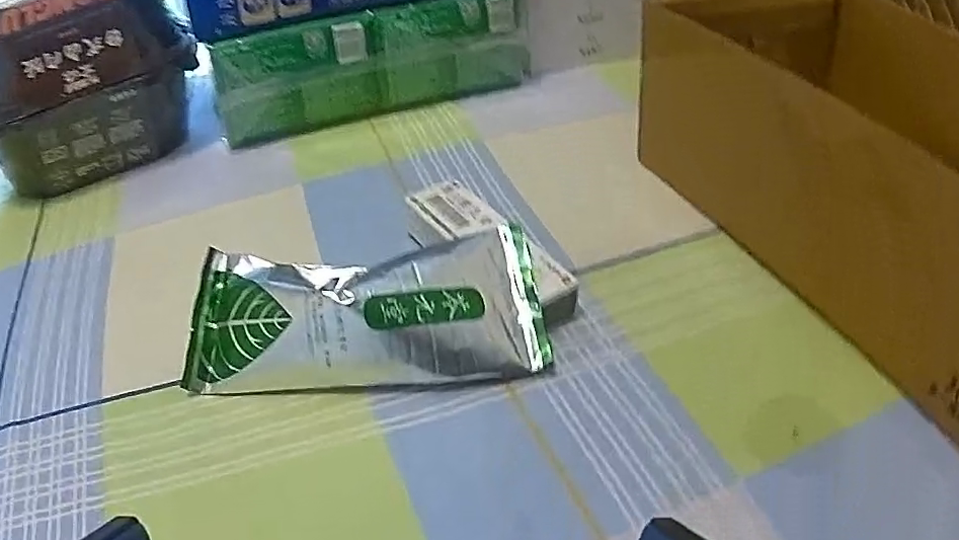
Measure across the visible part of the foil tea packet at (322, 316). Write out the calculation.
True size ~ 19.1 cm
Endpoints: (192, 328), (539, 298)
Size in the image = sqrt((539 - 192)**2 + (328 - 298)**2) = 348 px
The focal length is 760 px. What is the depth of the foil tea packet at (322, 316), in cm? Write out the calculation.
Distance from the camera = focal length * true size / size in the image = 760 * 19.1 / 348 = 41.7 cm
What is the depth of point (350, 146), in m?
0.595
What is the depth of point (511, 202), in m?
0.515
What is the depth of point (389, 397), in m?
0.394
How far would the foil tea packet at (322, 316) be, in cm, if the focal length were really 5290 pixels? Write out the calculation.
Distance from the camera = focal length * true size / size in the image = 5290 * 19.1 / 348 = 290.3 cm
